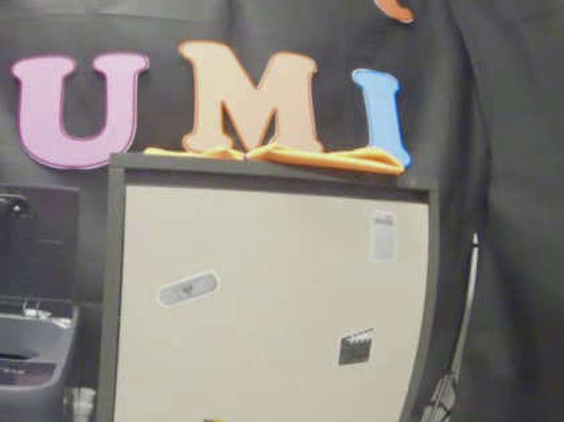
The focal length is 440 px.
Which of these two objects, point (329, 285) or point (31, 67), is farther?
point (31, 67)

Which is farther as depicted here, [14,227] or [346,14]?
[346,14]

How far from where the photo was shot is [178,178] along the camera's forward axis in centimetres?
38.2

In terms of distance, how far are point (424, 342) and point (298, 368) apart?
170 mm

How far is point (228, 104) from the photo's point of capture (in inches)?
36.13

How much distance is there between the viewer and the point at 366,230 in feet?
1.506

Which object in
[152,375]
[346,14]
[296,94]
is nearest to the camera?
[152,375]

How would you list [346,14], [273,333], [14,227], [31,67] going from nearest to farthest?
1. [273,333]
2. [14,227]
3. [31,67]
4. [346,14]

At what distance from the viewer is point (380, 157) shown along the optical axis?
18.78 inches

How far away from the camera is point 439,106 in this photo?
1.207m

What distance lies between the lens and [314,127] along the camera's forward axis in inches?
39.50

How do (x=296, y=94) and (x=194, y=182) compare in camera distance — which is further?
(x=296, y=94)

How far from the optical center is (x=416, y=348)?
0.486 metres

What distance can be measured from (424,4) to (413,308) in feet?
4.137

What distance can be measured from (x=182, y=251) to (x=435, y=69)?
1.162 meters

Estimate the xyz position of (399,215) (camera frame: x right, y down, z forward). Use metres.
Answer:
(0.132, 0.003, 0.479)

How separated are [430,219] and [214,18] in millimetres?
759

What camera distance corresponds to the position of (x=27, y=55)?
0.806 m

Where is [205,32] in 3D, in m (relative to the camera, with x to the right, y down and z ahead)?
(-0.139, -0.470, 0.939)

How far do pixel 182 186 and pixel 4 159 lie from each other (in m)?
0.636

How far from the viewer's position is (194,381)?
381 millimetres

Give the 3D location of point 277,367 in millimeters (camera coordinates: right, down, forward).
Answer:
(5, 173, 414)

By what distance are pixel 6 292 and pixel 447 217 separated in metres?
1.094
